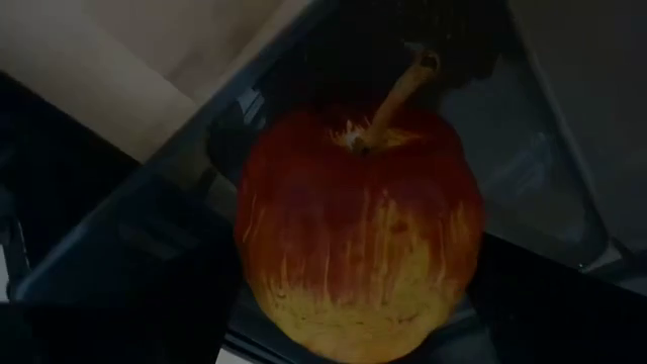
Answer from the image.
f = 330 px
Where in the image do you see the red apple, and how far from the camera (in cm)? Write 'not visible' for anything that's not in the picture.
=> (359, 233), 7.5cm
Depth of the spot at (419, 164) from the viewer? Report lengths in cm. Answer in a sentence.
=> That's 8.0cm.
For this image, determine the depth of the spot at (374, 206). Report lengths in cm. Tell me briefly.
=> Roughly 7.5cm from the viewpoint.
